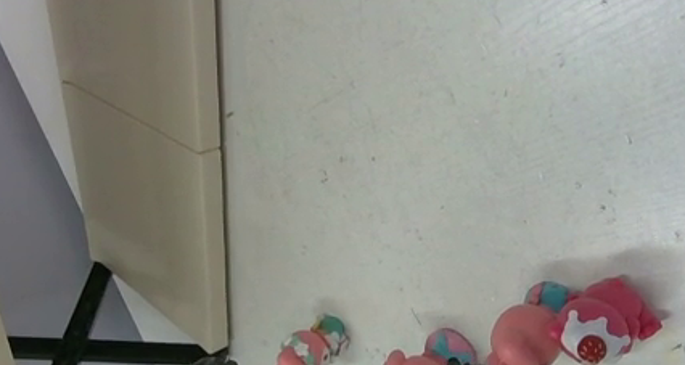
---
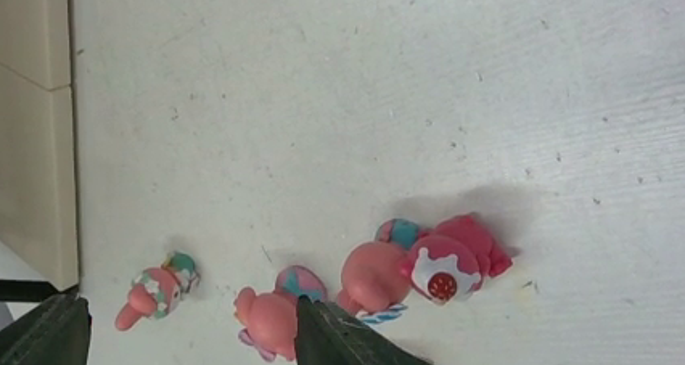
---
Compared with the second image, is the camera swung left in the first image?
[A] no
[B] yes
B
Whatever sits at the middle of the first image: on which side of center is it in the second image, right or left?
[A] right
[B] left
B
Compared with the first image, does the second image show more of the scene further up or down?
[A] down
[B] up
A
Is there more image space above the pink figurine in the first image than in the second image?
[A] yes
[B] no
A
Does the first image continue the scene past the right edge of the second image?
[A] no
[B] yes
A
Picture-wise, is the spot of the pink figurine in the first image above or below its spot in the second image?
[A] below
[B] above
A
